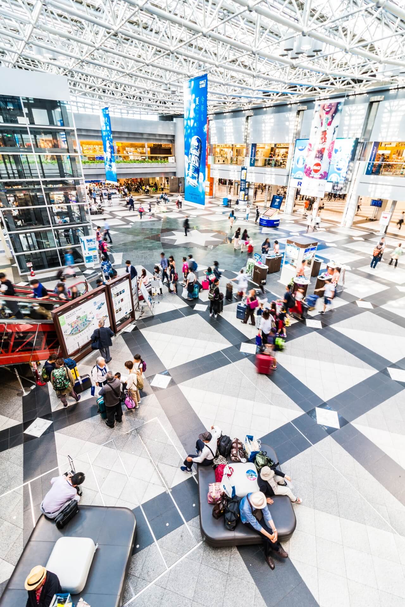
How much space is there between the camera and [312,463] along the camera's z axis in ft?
18.4

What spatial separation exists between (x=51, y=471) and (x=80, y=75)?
34828 millimetres

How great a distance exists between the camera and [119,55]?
15.4 meters

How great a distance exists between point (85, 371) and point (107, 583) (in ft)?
16.9

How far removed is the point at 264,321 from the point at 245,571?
18.4ft

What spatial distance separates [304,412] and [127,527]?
4558 millimetres

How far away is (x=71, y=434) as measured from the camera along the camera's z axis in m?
6.17

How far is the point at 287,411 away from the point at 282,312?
350cm

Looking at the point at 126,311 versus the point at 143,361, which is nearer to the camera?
the point at 143,361

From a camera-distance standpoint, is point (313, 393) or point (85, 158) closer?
point (313, 393)

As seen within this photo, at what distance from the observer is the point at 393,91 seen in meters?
19.8

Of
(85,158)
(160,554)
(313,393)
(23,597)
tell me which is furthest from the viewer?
(85,158)

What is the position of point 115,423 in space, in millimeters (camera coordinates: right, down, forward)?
(-2061, 2850, 6480)

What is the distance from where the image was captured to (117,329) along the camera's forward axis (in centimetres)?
980

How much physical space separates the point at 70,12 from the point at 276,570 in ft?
59.9

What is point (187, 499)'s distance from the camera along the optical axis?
5000 millimetres

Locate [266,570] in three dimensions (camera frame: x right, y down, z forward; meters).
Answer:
(0.97, 4.04, 4.12)

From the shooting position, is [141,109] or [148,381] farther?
[141,109]

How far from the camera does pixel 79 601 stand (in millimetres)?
3389

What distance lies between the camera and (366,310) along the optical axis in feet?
37.6

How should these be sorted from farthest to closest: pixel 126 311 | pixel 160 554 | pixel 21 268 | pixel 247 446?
pixel 21 268 > pixel 126 311 > pixel 247 446 > pixel 160 554

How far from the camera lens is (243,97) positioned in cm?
2728

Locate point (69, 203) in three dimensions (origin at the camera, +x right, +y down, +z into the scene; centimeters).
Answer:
(-720, -544, 1478)
